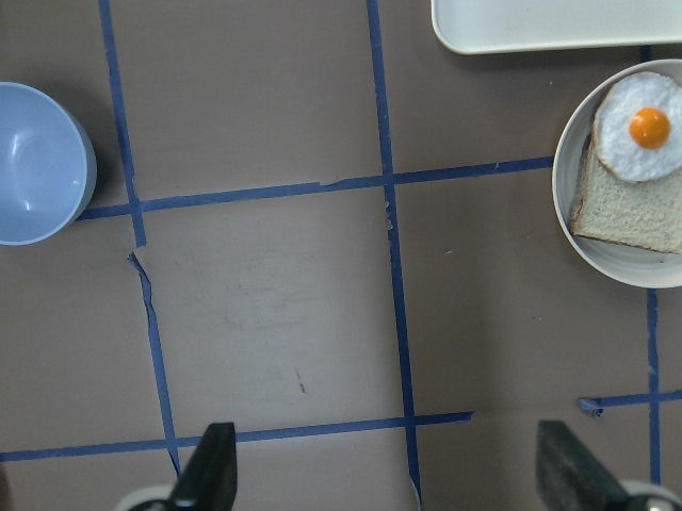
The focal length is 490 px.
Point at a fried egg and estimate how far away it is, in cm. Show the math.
Location: (637, 117)
Edge pixels: (637, 73), (637, 181)
Span in pixels = 181 − 73 = 108 px
True span ≈ 9.1 cm
Depth = focal length × true span / span in pixels = 490 × 9.1 / 108 = 41.3 cm
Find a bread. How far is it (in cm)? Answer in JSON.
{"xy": [619, 212], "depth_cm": 43.8}
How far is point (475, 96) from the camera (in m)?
0.449
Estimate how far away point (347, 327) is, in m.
0.479
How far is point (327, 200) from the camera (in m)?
0.463
